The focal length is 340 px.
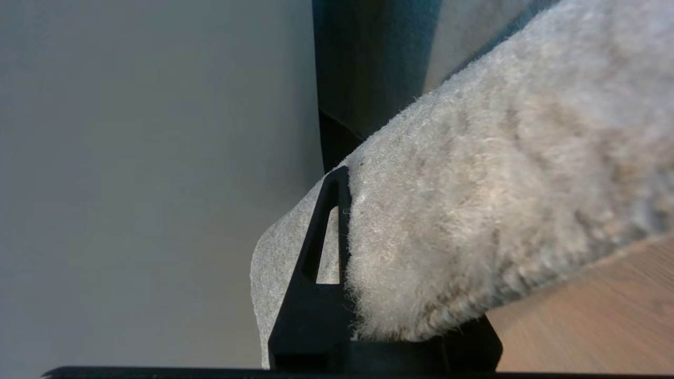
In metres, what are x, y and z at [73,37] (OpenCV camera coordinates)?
(-0.118, -0.069, 0.149)

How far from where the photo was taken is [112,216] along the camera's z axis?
0.664 ft

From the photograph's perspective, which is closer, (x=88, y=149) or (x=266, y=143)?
(x=88, y=149)

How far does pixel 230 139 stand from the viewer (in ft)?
0.759

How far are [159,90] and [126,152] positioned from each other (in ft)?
0.133

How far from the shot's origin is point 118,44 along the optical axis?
16.1 cm

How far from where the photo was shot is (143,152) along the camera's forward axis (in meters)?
0.196

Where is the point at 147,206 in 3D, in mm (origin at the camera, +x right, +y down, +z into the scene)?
(-122, 10, 214)

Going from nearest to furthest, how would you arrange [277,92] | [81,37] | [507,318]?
[81,37] → [277,92] → [507,318]

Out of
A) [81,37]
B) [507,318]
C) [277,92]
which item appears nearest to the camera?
[81,37]

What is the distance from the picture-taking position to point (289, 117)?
0.258m

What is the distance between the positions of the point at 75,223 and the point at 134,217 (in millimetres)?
30

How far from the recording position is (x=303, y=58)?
0.787 feet

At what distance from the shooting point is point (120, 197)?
0.657 ft

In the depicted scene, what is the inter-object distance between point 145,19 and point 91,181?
9.2cm

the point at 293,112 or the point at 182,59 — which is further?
the point at 293,112

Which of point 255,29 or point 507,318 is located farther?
point 507,318

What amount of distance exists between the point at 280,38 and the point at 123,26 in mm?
90

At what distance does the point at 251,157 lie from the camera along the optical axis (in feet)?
0.829

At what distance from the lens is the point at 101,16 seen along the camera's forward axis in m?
0.151

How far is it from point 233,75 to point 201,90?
22 mm

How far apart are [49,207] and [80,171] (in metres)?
0.026

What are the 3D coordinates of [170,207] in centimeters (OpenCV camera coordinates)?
(-11.3, 1.1, 22.6)
